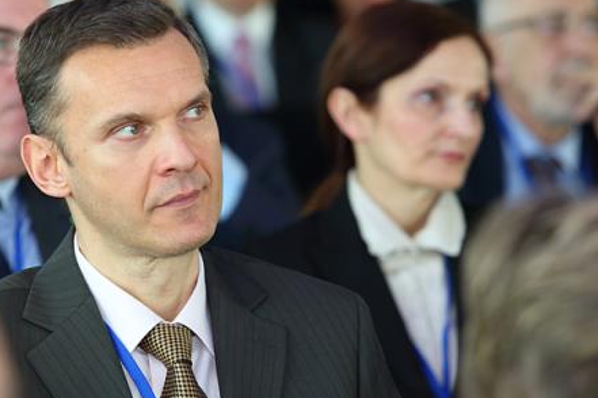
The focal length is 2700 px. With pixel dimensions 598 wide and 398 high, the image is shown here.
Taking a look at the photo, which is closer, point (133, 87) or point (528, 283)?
point (528, 283)

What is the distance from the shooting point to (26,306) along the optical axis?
4.21m

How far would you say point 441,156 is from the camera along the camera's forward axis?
622 cm

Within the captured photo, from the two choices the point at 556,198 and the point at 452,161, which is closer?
the point at 556,198

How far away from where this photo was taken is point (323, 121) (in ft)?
21.5

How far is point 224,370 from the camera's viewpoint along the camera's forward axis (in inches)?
168

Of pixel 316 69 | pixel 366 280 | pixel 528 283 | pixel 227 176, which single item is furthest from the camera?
pixel 316 69

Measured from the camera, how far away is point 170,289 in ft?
14.2

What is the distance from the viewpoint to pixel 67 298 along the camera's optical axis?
4222 mm

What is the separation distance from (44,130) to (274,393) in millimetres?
619

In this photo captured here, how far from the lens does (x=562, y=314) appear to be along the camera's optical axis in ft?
8.81

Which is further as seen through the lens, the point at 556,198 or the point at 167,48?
the point at 167,48

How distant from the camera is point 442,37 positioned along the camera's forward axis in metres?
6.27

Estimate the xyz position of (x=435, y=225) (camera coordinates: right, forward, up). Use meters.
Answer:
(0.31, 6.06, -0.06)

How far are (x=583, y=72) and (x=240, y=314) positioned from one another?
4.31 m

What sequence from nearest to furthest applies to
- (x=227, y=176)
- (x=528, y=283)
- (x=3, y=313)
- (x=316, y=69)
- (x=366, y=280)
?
(x=528, y=283), (x=3, y=313), (x=366, y=280), (x=227, y=176), (x=316, y=69)

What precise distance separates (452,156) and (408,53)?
258mm

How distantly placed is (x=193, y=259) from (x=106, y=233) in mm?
157

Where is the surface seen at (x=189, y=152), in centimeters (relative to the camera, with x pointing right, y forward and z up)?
(-18, 431, 7)

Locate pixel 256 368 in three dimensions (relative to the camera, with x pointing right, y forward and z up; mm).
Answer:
(-67, 4283, -270)

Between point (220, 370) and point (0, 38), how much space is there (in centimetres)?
200

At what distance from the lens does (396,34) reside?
624 cm

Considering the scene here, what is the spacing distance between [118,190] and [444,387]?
156 centimetres
